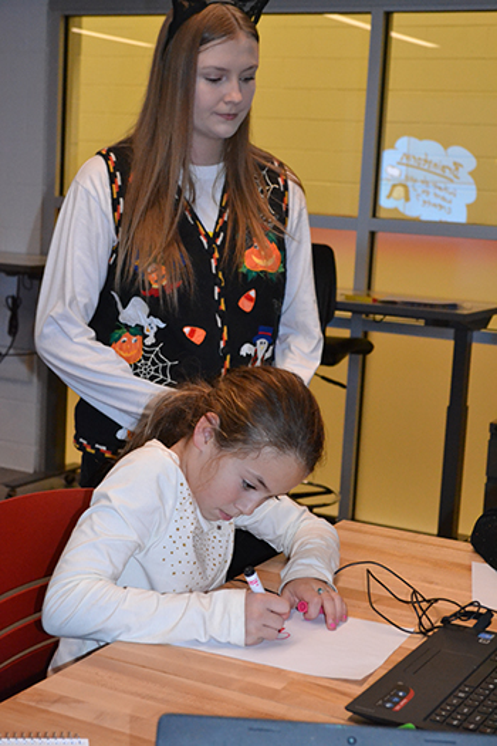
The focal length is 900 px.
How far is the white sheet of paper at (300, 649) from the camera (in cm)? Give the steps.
Opposite edges: (183, 644), (378, 666)
Real size: about 24.3 cm
Size in the image = sqrt((378 - 183)^2 + (666 - 644)^2) = 196 px
Depth = focal length * real size / size in the image = 900 * 24.3 / 196 = 111.6 cm
